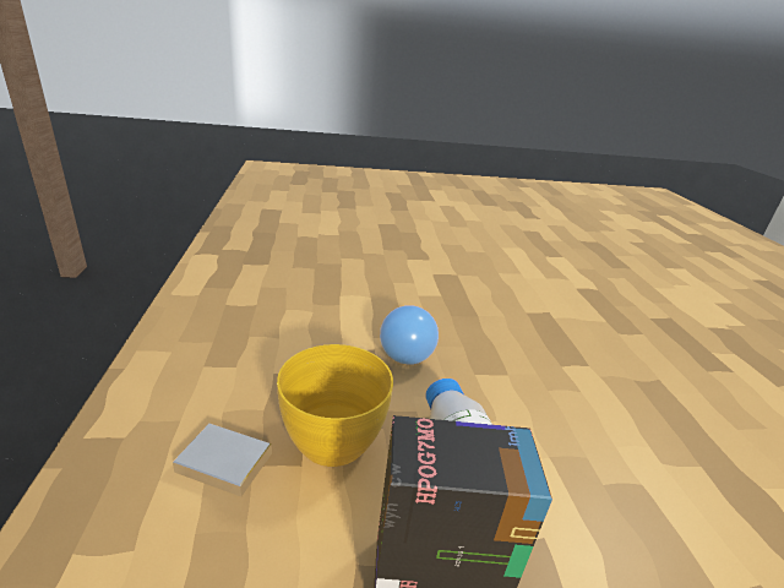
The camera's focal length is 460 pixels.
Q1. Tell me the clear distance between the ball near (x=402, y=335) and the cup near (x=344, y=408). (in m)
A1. 0.060m

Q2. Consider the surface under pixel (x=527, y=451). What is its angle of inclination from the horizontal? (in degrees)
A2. 0 deg

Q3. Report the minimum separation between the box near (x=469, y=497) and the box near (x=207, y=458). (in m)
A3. 0.095m

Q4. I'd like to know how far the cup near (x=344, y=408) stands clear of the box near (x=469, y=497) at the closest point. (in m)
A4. 0.047m

